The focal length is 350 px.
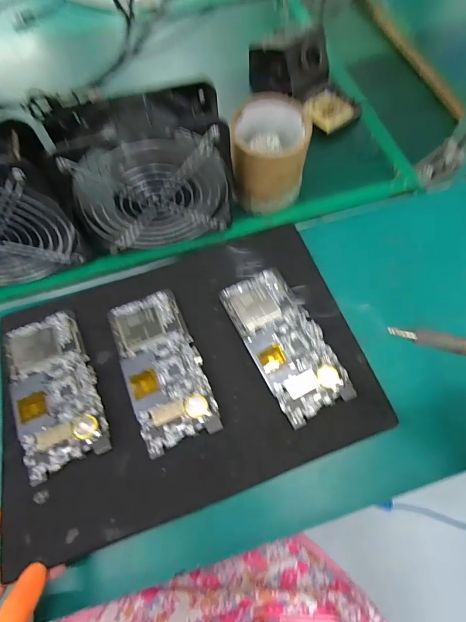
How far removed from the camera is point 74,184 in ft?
0.999

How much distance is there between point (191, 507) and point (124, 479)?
62 mm

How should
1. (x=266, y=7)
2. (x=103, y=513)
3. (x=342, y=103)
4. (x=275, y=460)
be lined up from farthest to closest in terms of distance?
(x=266, y=7) → (x=342, y=103) → (x=275, y=460) → (x=103, y=513)

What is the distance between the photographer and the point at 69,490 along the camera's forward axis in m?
0.297

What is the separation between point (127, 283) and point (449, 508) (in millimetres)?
649

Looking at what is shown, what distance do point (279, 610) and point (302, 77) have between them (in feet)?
1.974

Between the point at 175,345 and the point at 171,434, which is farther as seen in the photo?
the point at 175,345

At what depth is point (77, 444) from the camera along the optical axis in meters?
0.310

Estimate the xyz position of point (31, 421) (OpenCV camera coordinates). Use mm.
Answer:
(-180, 99, 317)

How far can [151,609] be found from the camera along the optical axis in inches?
13.58

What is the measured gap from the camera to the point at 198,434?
1.056 ft

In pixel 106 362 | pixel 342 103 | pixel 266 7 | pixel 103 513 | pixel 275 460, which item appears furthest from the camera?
pixel 266 7

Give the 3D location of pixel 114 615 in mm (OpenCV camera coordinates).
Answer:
(-116, 299, 348)

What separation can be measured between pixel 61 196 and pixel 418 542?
0.788m

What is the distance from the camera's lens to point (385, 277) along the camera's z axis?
423mm

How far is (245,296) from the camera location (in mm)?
381

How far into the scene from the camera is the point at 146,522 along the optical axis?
292mm

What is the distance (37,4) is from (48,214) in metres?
0.553

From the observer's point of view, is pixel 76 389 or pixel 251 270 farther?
pixel 76 389

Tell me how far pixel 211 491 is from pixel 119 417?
0.343 feet

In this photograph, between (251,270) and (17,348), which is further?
(17,348)

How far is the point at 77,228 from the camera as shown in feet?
1.140

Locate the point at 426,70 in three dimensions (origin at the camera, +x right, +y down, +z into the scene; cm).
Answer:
(28.7, -35.7, 52.7)
